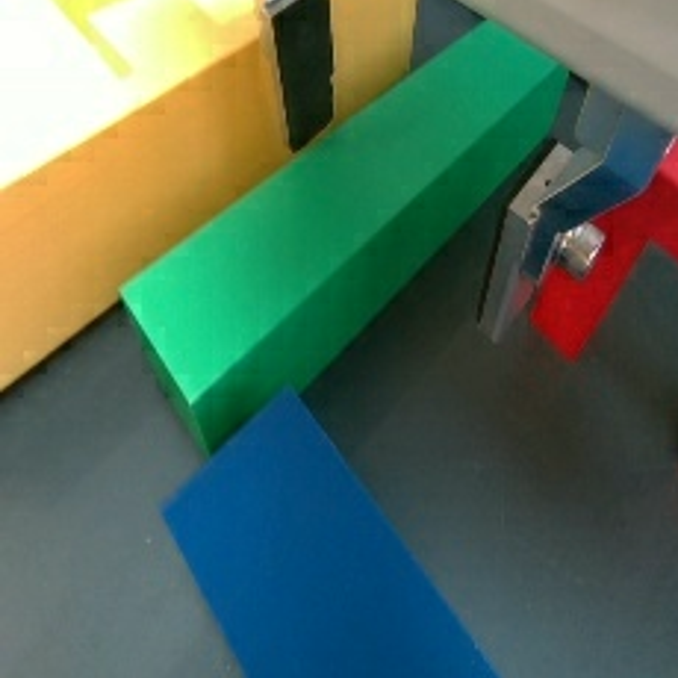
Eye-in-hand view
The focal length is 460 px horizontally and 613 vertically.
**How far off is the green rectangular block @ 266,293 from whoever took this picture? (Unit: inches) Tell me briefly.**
Close to 5.1 inches.

